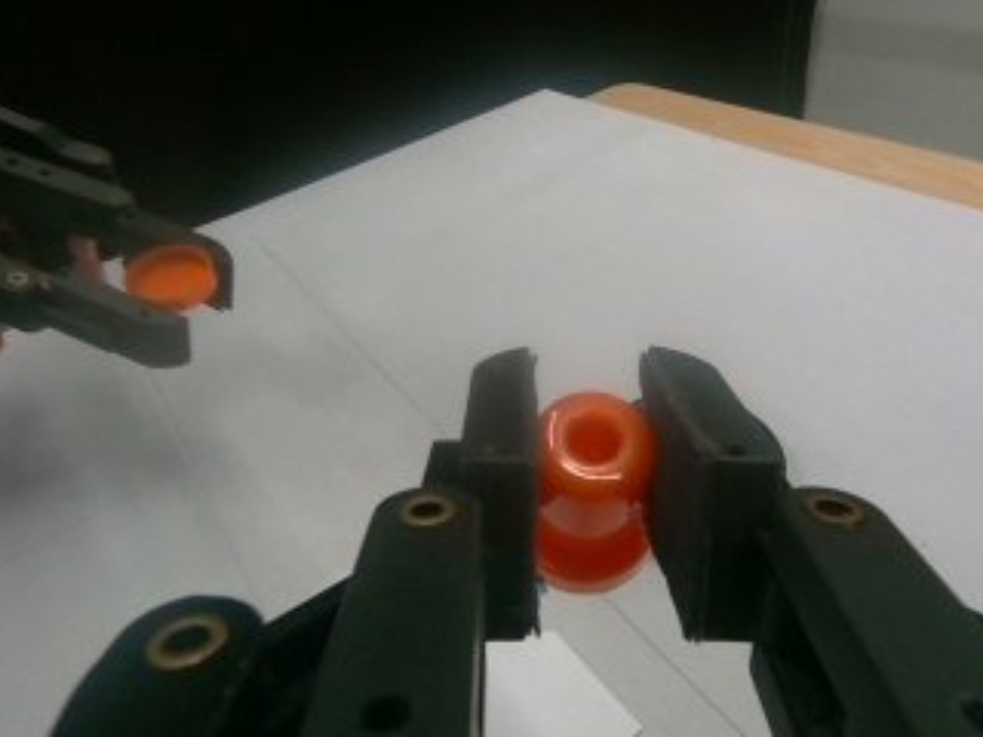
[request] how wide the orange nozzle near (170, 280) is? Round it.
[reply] 3cm.
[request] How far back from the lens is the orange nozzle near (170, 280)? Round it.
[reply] 21cm.
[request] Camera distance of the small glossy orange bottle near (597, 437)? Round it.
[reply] 9cm.
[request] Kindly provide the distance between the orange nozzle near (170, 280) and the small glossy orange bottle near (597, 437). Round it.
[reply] 18cm.
